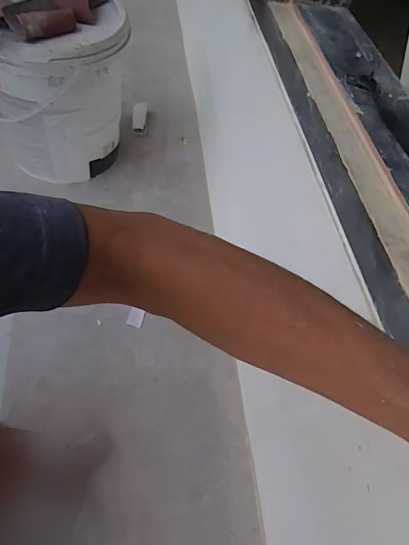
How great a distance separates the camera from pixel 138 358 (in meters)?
0.71

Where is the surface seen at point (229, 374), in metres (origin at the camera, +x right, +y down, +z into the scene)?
(0.043, 0.178, 0.700)

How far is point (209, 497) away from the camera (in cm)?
63.9

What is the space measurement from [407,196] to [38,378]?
2.011 feet

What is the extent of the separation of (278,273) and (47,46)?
609mm

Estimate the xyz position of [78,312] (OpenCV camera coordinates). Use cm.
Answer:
(-24.1, 7.4, 73.4)

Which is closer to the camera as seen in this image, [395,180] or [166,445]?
[395,180]

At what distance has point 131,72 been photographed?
1.25 m

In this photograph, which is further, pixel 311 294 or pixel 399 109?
pixel 399 109

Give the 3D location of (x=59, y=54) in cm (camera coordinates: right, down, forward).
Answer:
(-24.3, -36.6, 60.8)

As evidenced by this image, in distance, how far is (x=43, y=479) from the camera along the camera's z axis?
0.61 m

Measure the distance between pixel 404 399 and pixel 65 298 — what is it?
7.39 inches

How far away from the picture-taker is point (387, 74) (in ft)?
1.63

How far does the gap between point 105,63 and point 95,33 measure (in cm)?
5.0

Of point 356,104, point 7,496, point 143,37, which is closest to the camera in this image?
point 356,104

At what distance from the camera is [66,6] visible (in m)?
0.65

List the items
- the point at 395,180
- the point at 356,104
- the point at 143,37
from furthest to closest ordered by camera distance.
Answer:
1. the point at 143,37
2. the point at 356,104
3. the point at 395,180

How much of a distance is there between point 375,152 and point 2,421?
0.66m

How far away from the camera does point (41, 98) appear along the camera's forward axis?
0.67 meters

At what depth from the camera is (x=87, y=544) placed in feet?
1.95

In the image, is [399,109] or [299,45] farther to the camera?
[299,45]

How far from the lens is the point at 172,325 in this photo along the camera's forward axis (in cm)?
74.2

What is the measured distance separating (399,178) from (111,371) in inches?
21.44
